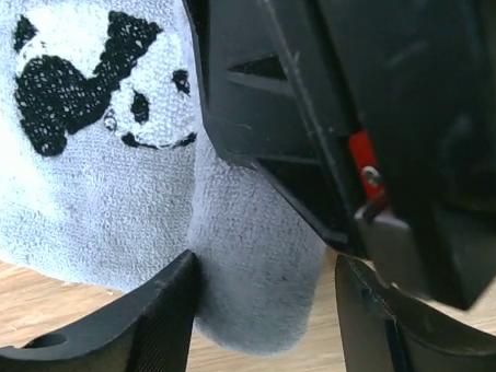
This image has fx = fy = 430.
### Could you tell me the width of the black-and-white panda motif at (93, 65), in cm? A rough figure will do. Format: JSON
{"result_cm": 4}

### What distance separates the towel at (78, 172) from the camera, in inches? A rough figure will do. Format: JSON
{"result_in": 6}

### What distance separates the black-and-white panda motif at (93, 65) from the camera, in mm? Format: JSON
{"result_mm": 136}

